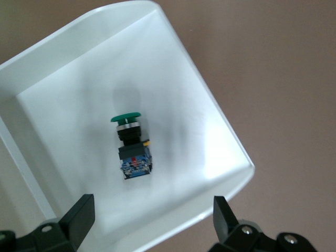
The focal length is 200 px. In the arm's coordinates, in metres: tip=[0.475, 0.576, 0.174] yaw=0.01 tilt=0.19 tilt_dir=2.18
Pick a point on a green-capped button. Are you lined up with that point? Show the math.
Green-capped button: pixel (131, 141)
Spot straight below the gripper: (169, 174)
Gap right in the picture ≈ -0.044 m
Gap up in the picture ≈ 0.045 m
Picture right, in the arm's axes = (cos(yaw), sin(yaw)) = (cos(0.01), sin(0.01)) = (1.000, 0.010)
Picture up, in the arm's axes = (-sin(yaw), cos(yaw)) = (-0.010, 1.000)
Move = gap right × picture right + gap up × picture up = -0.044 × (1.000, 0.010) + 0.045 × (-0.010, 1.000) = (-0.044, 0.045) m
Goal = tip + move = (0.475, 0.576) + (-0.044, 0.045) = (0.431, 0.621) m
Distance to move = √((-0.044)² + 0.045²) = 0.063 m
Lined up (within 0.02 m)? 0.063 ≥ 0.02, so no
